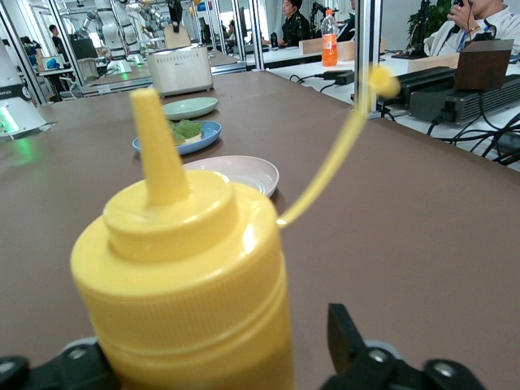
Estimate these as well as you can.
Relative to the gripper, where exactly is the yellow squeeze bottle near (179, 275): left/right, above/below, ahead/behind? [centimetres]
1.1 left, 4.9 up, 7.8 back
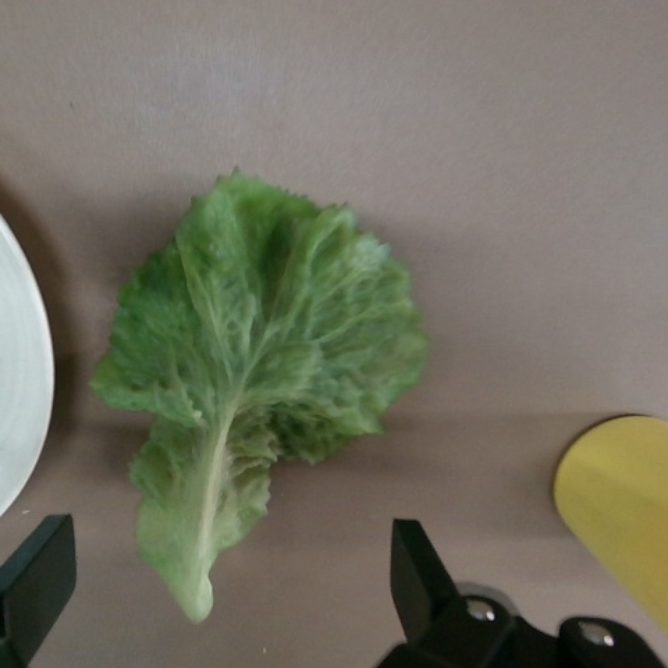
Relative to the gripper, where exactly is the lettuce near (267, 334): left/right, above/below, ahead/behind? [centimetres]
0.9 right, 5.5 up, 4.8 forward
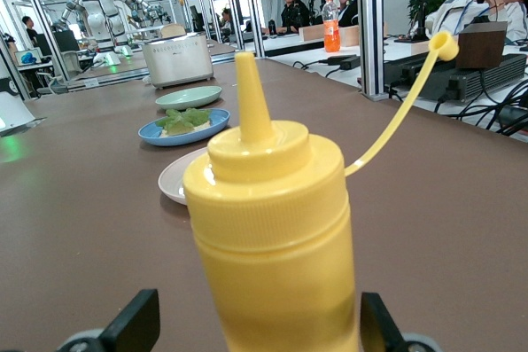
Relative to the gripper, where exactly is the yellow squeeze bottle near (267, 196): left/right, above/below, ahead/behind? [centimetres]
0.5 right, 6.0 up, 5.5 back
